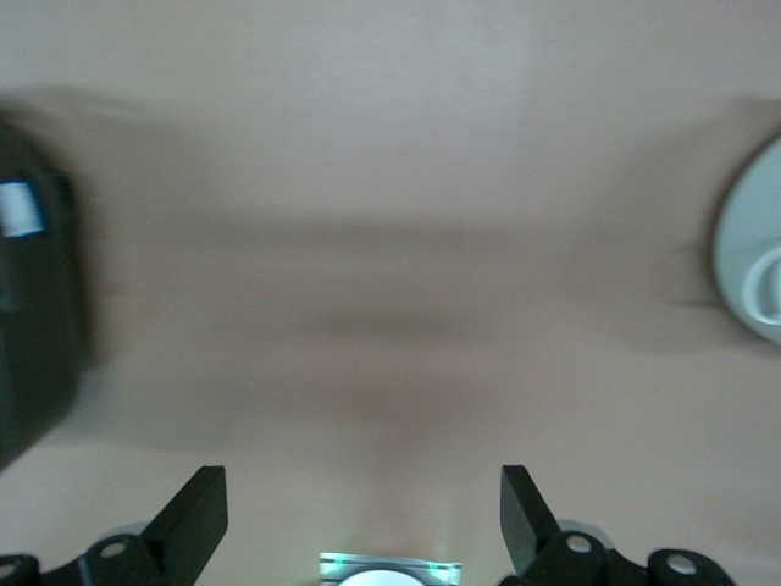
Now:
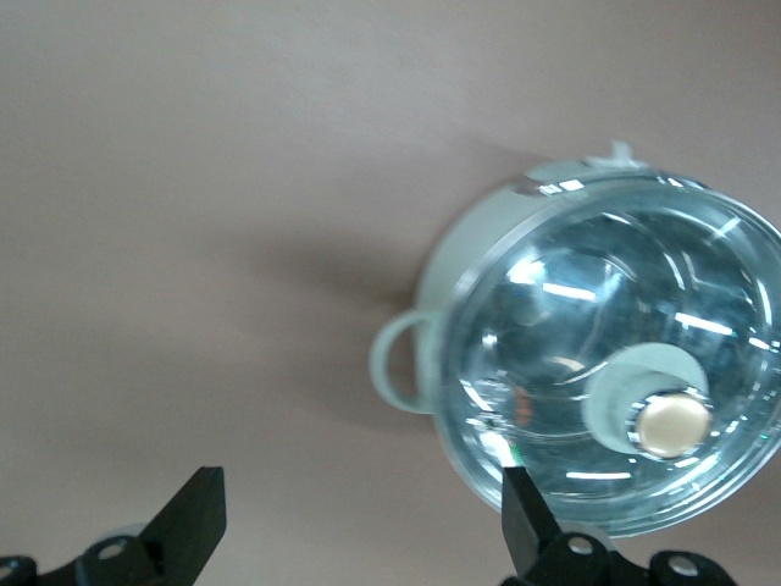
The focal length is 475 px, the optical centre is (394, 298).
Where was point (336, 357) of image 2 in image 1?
[644, 301]
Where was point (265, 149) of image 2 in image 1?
[577, 151]
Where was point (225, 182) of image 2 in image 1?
[547, 185]
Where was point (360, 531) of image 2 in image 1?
[673, 438]
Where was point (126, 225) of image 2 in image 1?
[472, 237]
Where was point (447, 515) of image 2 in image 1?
[746, 411]
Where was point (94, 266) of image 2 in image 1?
[451, 275]
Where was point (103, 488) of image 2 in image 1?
[467, 443]
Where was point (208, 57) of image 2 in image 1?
[526, 92]
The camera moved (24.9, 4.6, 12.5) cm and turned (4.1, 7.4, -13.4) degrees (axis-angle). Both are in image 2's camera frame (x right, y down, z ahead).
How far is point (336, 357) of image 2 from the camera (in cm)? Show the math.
In image 1: (644, 301)
Lens distortion: small
Corrected for the turn = (644, 301) rotated by (-4.1, -7.4, 13.4) degrees = (561, 382)
Disparity in x = 561 − 336 = 225 px
Pixels from centre = 561 − 394 = 167 px
Depth = (focal length × move right − pixels from centre × move ahead) / disparity = (475 × 24.9 − 167 × 12.5) / 225 = (11827.5 − 2087.5) / 225 = 9740 / 225 = 43.3 cm
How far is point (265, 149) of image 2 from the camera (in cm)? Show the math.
In image 1: (577, 151)
Lens distortion: small
Corrected for the turn = (577, 151) rotated by (-4.1, -7.4, 13.4) degrees = (531, 229)
Disparity in x = 531 − 265 = 266 px
Pixels from centre = 531 − 394 = 137 px
Depth = (focal length × move right − pixels from centre × move ahead) / disparity = (475 × 24.9 − 137 × 12.5) / 266 = (11827.5 − 1712.5) / 266 = 10115 / 266 = 38.0 cm
